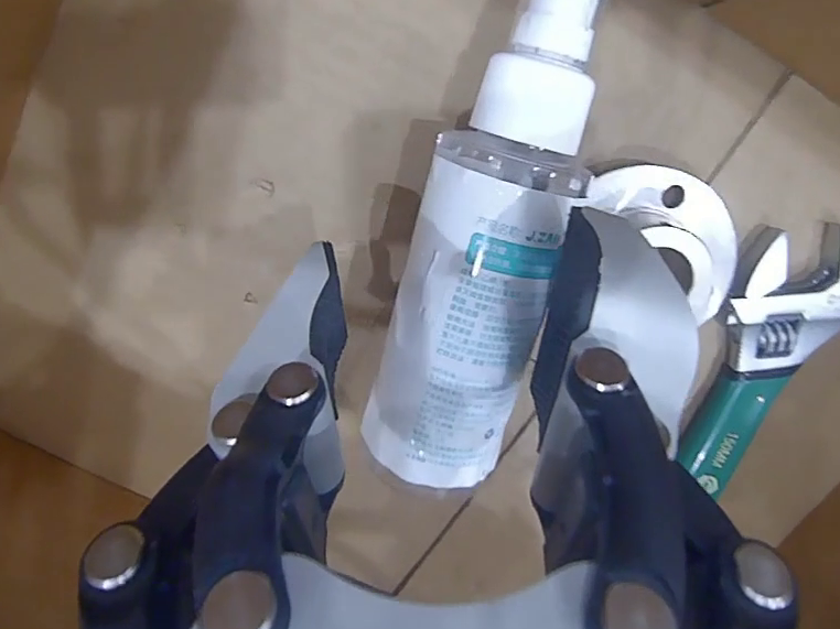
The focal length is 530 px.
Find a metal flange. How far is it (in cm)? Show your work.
Location: (693, 219)
Edge pixels: (610, 162), (731, 283)
Span in pixels = √((731 - 610)² + (283 - 162)²) = 171 px
Physical span ≈ 4.9 cm
Depth = focal length × physical span / span in pixels = 530 × 4.9 / 171 = 15.2 cm
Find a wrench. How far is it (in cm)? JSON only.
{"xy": [781, 324], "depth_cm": 15.2}
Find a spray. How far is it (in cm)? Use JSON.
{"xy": [472, 331], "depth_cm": 12.6}
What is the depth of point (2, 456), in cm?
16.3
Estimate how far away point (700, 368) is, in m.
0.17
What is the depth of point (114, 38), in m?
0.14
